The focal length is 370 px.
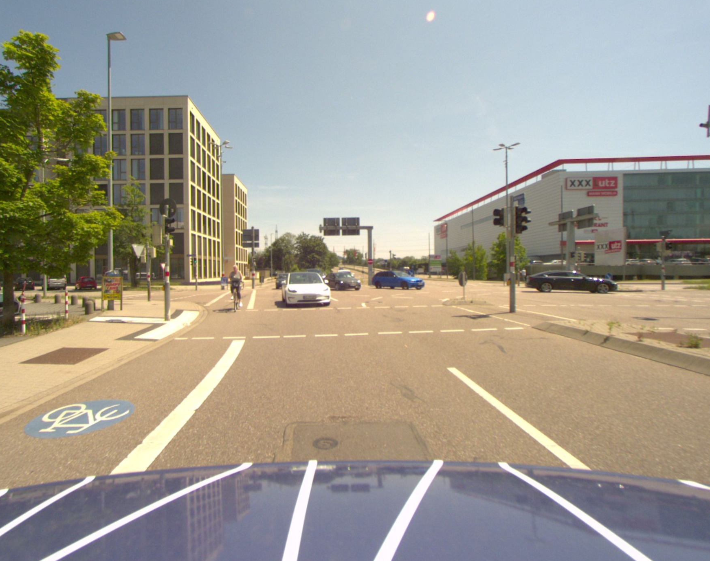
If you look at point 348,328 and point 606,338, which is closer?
point 606,338

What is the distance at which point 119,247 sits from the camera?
3683 centimetres

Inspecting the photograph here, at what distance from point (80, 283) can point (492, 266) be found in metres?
57.0

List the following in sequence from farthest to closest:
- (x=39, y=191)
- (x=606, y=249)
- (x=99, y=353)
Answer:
(x=606, y=249) > (x=39, y=191) > (x=99, y=353)

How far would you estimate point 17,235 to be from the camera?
697 centimetres

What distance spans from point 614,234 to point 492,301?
3814 centimetres

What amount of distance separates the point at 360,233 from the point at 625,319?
27300mm

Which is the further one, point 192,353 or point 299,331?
point 299,331

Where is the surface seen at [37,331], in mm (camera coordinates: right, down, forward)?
(-7599, 1218, 8014)

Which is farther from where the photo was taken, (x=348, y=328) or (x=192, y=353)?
(x=348, y=328)

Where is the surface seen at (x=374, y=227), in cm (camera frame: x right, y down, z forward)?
(160, -516, 3698)

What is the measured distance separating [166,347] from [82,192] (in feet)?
14.1

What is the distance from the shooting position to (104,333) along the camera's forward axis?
8.97 metres

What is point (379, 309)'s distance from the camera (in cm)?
1445

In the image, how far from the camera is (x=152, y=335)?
888cm

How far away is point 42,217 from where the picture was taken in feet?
27.8

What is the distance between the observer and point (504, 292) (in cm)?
2509

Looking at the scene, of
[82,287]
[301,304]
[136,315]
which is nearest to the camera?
[136,315]

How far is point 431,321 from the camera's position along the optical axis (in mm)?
11068

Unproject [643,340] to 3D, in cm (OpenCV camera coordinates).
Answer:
(505, 106, 727)

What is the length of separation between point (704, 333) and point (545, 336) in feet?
13.6

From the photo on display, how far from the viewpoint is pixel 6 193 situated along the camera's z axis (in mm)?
7043

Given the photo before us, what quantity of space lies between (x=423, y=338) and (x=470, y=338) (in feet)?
3.23
